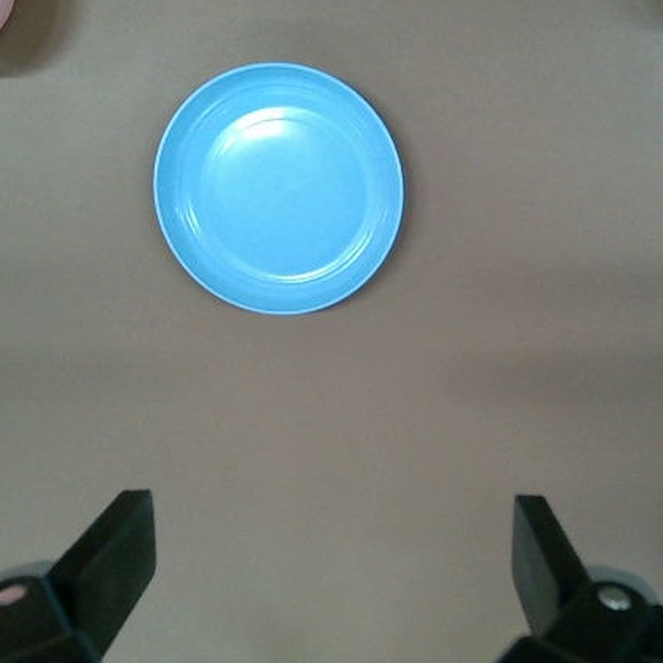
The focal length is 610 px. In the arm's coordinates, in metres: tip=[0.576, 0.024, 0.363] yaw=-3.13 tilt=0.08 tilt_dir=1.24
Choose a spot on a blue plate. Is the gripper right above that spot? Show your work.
Blue plate: pixel (278, 182)
Spot straight below the gripper: (374, 277)
Gap right in the picture ≈ -0.077 m
Gap up in the picture ≈ 0.078 m
Picture right, in the arm's axes = (cos(yaw), sin(yaw)) = (cos(-3.13), sin(-3.13)) = (-1.000, -0.012)
Picture up, in the arm's axes = (-sin(yaw), cos(yaw)) = (0.012, -1.000)
Move = gap right × picture right + gap up × picture up = -0.077 × (-1.000, -0.012) + 0.078 × (0.012, -1.000) = (0.078, -0.077) m
Target = tip + move = (0.576, 0.024) + (0.078, -0.077) = (0.654, -0.053) m
Distance to move = √(0.078² + (-0.077)²) = 0.110 m
Lined up (within 0.02 m)? 0.110 ≥ 0.02, so no
